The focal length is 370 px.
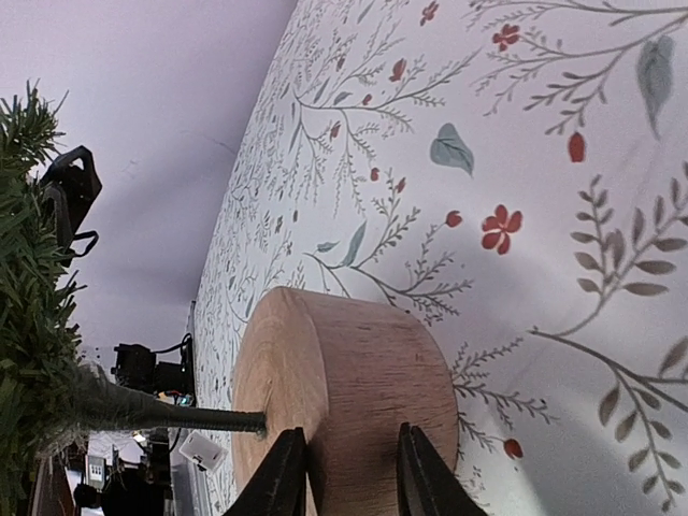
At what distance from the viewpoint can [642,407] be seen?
6.1cm

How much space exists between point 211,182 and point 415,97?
632 mm

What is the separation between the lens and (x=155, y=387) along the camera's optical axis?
0.596 meters

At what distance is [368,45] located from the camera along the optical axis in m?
0.235

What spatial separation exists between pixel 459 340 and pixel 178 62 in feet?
2.318

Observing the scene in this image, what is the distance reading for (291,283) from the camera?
26.4cm

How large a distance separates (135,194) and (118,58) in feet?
0.914

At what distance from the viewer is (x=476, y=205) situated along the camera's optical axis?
12.4 centimetres

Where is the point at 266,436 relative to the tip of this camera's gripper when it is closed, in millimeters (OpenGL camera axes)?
(-31, -15, -29)

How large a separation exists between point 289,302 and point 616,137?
0.117m

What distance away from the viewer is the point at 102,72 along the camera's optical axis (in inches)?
20.88

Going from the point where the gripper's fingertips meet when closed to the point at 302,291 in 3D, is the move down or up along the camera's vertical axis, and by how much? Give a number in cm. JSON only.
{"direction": "up", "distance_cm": 4.0}

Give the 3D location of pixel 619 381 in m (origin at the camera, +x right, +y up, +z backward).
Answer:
(0.066, -0.030, -0.068)

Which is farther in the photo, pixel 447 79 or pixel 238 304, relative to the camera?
pixel 238 304

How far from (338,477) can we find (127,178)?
0.742 m

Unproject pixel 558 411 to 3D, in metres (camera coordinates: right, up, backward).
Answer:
(0.057, -0.041, -0.081)

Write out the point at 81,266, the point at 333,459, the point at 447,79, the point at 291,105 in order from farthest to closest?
the point at 81,266
the point at 291,105
the point at 447,79
the point at 333,459

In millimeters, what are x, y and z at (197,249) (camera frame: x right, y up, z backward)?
(-329, 13, -767)

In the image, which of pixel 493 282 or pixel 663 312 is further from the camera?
pixel 493 282

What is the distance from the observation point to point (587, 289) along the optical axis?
0.268 ft

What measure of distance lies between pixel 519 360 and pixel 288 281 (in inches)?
7.78

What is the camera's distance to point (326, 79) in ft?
0.980

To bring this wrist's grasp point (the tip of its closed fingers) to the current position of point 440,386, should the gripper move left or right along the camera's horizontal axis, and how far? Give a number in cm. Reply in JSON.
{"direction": "right", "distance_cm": 2.9}

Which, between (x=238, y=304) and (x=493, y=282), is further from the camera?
(x=238, y=304)

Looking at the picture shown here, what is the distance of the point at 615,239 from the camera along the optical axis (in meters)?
0.077

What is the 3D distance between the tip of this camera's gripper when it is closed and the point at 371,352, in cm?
2.8

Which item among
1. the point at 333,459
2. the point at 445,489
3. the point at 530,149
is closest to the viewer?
the point at 445,489
